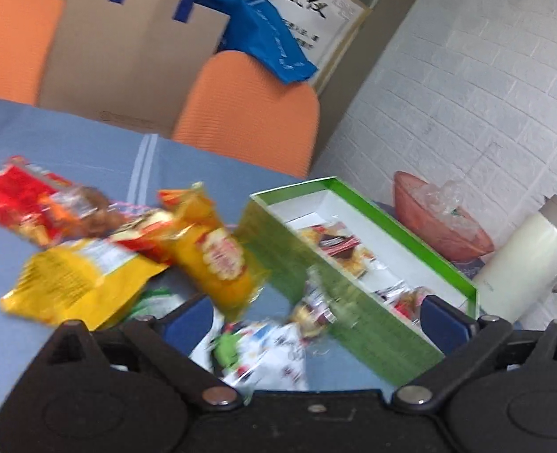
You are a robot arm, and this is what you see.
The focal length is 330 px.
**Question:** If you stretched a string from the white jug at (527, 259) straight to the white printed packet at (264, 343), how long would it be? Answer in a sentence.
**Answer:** The distance of the white jug at (527, 259) from the white printed packet at (264, 343) is about 19.2in.

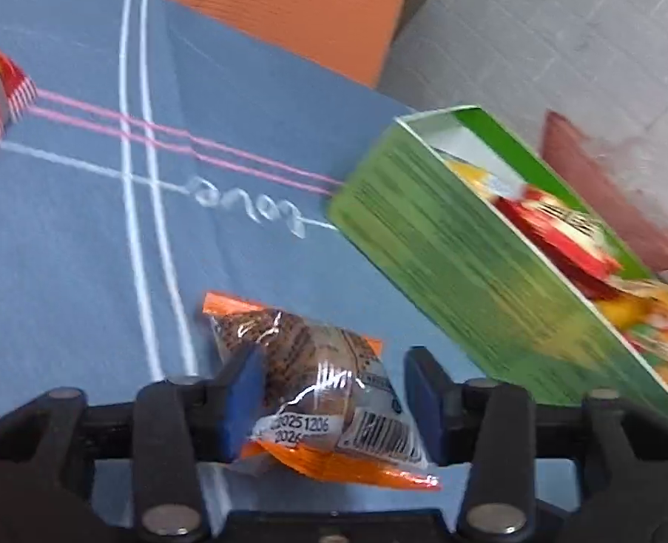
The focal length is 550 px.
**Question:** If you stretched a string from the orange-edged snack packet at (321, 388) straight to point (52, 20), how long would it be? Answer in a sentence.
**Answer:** The distance of the orange-edged snack packet at (321, 388) from point (52, 20) is about 10.5in.

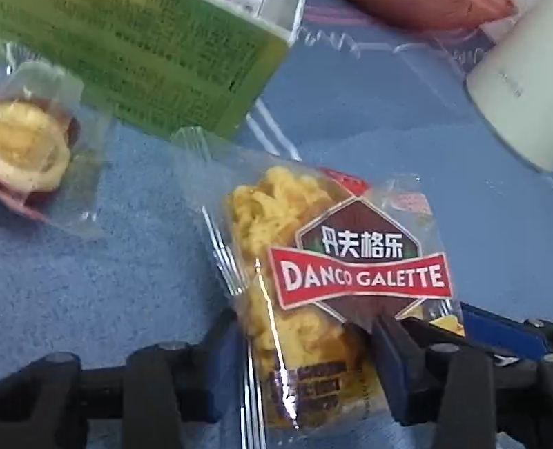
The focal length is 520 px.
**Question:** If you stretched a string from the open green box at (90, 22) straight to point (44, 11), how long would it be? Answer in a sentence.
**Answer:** The distance of the open green box at (90, 22) from point (44, 11) is about 0.8in.

